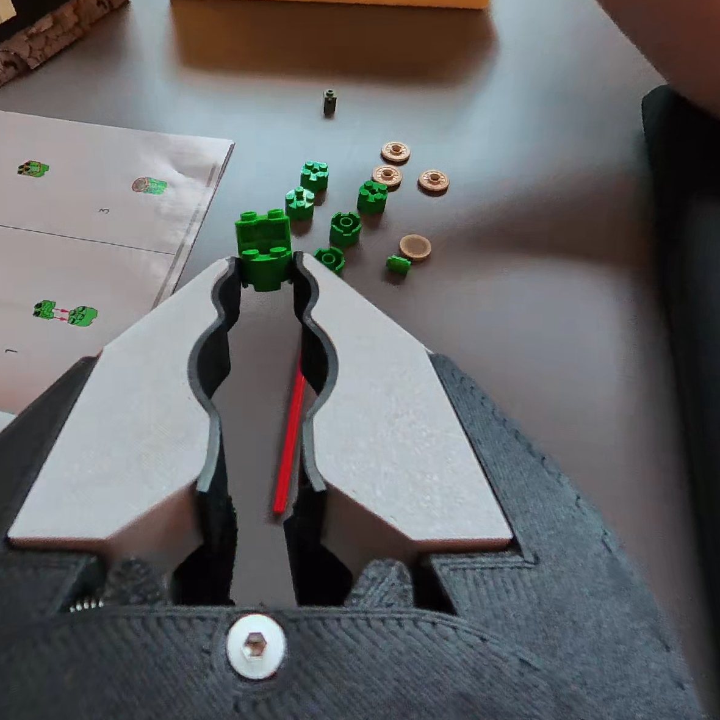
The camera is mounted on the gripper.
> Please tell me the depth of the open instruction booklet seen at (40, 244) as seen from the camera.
About 22.7 centimetres from the camera.
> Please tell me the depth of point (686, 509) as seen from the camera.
About 21.5 centimetres from the camera.
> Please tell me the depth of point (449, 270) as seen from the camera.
About 25.7 centimetres from the camera.
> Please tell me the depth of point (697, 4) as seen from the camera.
About 24.5 centimetres from the camera.
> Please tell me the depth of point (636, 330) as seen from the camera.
About 25.4 centimetres from the camera.
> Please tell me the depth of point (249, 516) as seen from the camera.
About 18.6 centimetres from the camera.
